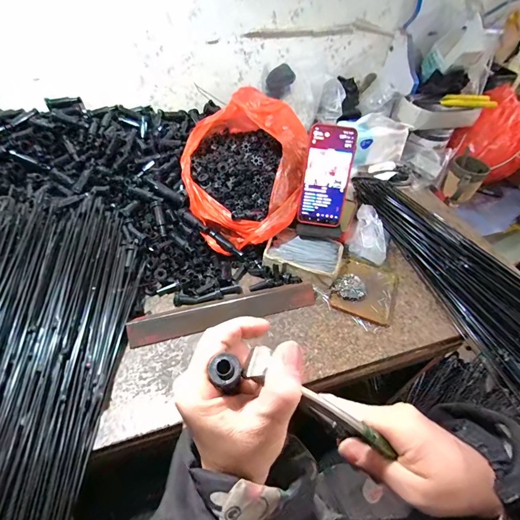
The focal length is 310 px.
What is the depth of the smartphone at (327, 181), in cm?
53.6
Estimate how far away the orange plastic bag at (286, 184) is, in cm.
56.9
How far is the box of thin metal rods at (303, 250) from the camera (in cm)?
55.6
